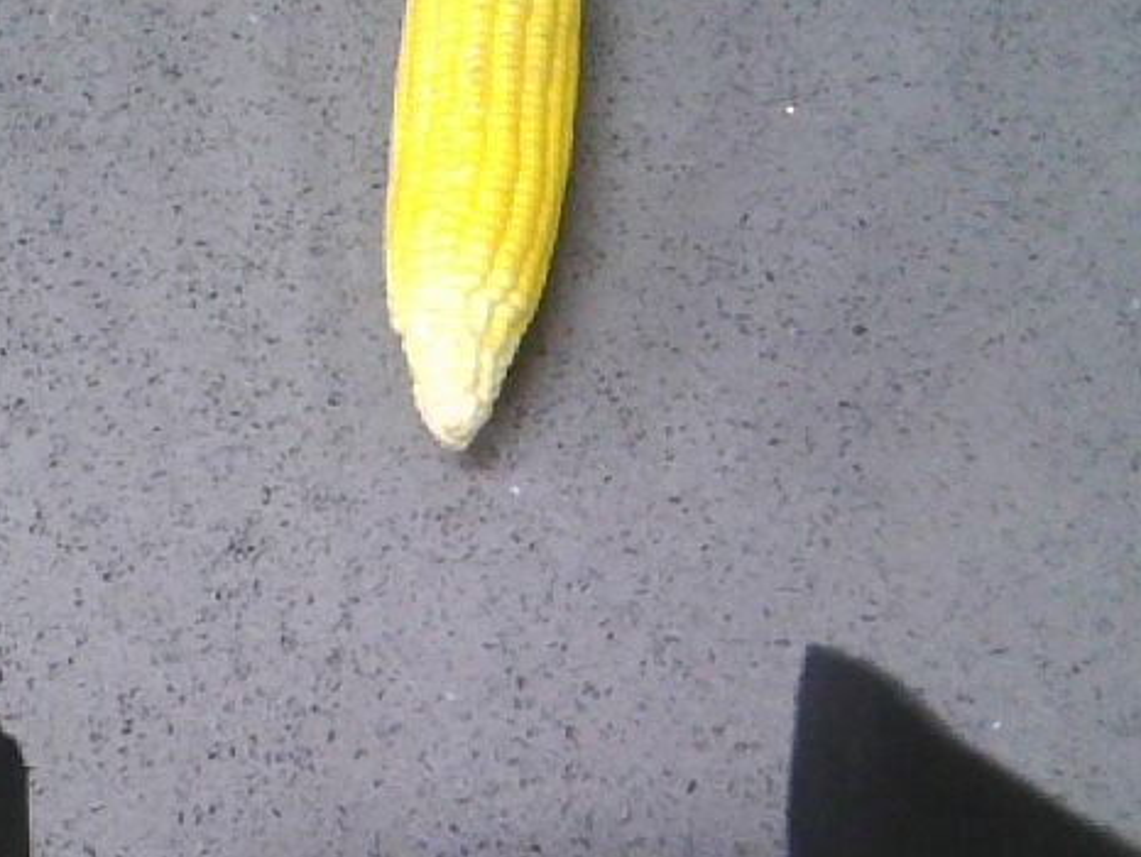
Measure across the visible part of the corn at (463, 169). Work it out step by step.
Physical span ≈ 4.5 cm
Edges: (391, 164), (569, 178)
Span in pixels = √((569 - 391)² + (178 - 164)²) = 179 px
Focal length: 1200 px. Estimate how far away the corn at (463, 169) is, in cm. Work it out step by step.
Depth = focal length · physical span / span in pixels = 1200 · 4.5 / 179 = 30.2 cm
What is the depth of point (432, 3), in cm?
32.1
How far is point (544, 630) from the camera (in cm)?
27.3
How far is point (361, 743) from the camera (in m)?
0.260
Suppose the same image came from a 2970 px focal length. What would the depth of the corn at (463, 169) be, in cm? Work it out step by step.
Depth = focal length · physical span / span in pixels = 2970 · 4.5 / 179 = 74.7 cm
